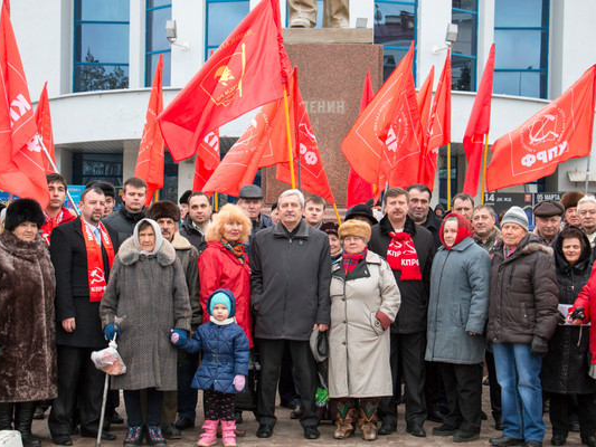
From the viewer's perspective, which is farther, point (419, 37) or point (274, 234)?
point (419, 37)

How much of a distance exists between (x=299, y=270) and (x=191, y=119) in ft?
7.00

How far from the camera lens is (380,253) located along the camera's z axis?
633 centimetres

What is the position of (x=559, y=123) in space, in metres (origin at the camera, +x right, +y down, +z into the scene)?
(3.23, -1.23, 8.83)

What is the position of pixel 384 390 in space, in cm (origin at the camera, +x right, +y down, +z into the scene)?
(71, 137, 585)

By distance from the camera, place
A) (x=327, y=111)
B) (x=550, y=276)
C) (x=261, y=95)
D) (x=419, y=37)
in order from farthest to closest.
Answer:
(x=419, y=37) → (x=327, y=111) → (x=261, y=95) → (x=550, y=276)

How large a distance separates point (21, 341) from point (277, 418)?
8.04ft

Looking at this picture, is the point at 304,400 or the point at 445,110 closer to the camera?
the point at 304,400

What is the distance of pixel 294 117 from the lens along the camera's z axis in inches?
323

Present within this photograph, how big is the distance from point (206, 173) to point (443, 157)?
1468 centimetres

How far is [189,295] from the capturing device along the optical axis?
233 inches

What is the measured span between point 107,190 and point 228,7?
15.6 meters

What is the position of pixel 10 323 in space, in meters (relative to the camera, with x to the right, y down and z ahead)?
(-2.20, 0.77, 5.42)

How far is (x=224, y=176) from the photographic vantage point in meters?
7.78

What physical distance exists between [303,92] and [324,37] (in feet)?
2.66

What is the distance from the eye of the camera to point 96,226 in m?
6.01

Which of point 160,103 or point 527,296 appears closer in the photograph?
point 527,296

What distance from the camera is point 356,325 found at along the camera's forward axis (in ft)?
19.4

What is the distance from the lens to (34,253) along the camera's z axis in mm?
5563

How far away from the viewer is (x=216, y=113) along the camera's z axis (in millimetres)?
7094

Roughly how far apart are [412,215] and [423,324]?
3.61 feet

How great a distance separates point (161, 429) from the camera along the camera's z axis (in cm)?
583

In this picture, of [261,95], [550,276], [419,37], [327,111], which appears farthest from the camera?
[419,37]
